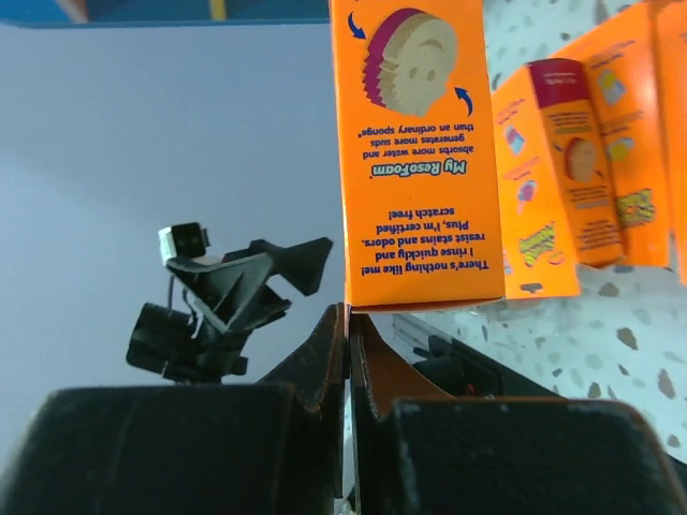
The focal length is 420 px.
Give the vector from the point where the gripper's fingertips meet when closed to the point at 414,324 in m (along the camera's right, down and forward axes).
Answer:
(0.116, 0.093, 0.627)

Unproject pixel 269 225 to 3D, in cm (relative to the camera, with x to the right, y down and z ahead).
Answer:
(-15.4, -7.2, 79.2)

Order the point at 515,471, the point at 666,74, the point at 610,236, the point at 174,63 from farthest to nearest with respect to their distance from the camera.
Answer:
the point at 174,63 → the point at 610,236 → the point at 666,74 → the point at 515,471

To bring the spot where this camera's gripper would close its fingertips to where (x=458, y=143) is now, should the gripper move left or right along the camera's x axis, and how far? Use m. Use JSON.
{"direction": "right", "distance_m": 0.027}

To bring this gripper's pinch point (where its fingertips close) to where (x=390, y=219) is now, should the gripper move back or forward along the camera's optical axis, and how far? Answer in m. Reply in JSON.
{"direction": "back", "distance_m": 0.048}

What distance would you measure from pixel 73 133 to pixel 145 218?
0.581 feet

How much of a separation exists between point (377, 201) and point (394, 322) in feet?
2.626

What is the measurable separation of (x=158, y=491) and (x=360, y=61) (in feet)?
0.324

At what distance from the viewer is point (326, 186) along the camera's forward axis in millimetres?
808

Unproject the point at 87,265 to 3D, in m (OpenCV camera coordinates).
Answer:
(-0.462, 0.003, 0.729)

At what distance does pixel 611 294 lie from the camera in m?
0.335

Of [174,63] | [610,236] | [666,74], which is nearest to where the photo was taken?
[666,74]

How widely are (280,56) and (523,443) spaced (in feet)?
2.752

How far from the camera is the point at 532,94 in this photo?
26.3 cm

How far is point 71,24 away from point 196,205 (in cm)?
37.1

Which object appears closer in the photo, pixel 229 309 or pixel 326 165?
pixel 229 309

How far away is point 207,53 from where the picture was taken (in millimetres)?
731

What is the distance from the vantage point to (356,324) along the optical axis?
12.1 centimetres

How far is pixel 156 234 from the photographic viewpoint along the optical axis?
0.748 metres

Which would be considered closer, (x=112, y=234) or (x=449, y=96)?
(x=449, y=96)

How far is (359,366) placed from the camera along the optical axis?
0.091 m

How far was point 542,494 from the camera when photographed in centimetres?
2.9

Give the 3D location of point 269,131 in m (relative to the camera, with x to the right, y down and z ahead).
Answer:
(-0.150, -0.243, 0.771)

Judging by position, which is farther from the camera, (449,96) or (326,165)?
(326,165)

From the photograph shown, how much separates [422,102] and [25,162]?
32.39 inches

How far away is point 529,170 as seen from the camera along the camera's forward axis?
279 mm

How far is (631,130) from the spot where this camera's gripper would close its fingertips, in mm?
218
